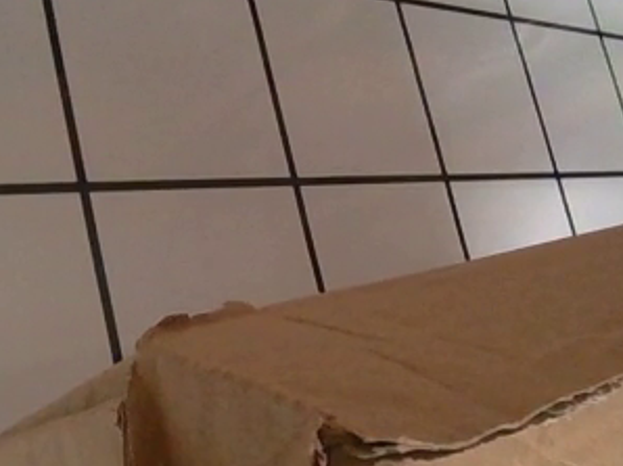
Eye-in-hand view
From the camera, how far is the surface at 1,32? About 29.2cm.
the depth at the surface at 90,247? Roughly 28.9cm from the viewpoint.
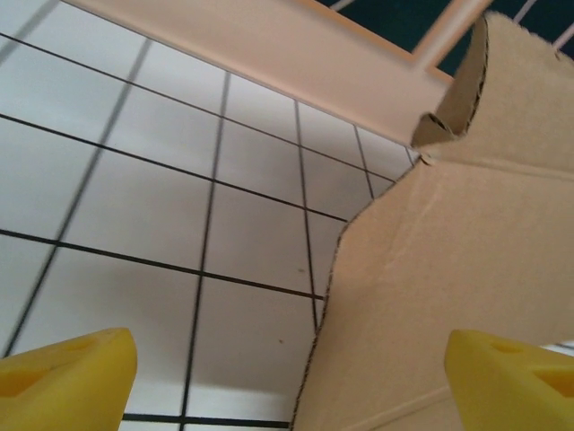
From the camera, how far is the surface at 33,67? About 31.6cm.
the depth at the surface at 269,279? Roughly 29.9cm from the viewpoint.
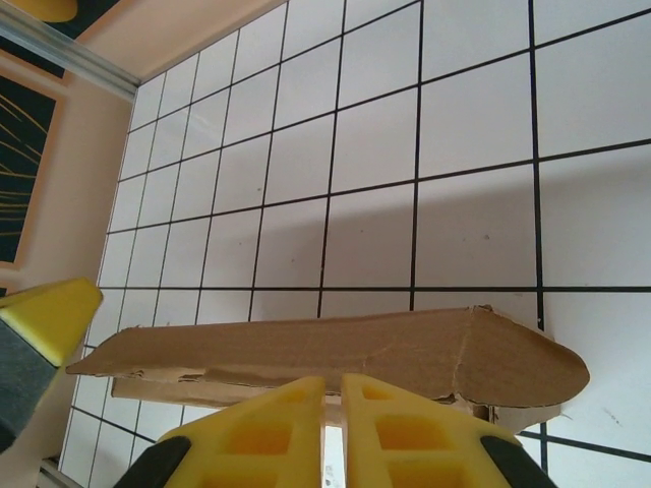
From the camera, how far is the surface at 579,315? About 27.0cm.
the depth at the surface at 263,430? Roughly 7.1cm from the viewpoint.
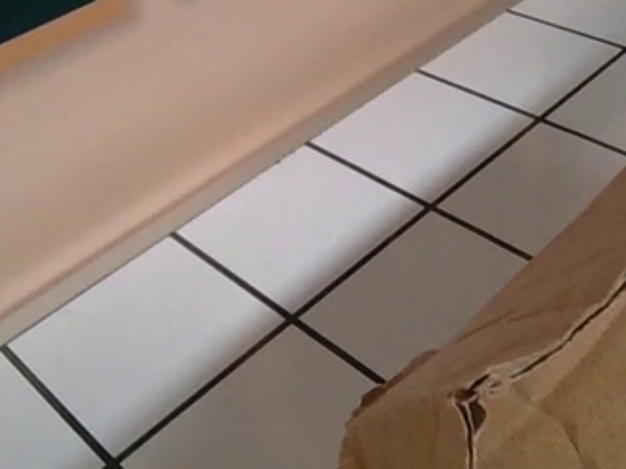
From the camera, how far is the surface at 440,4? About 55.6cm.
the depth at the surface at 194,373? Roughly 34.8cm from the viewpoint.
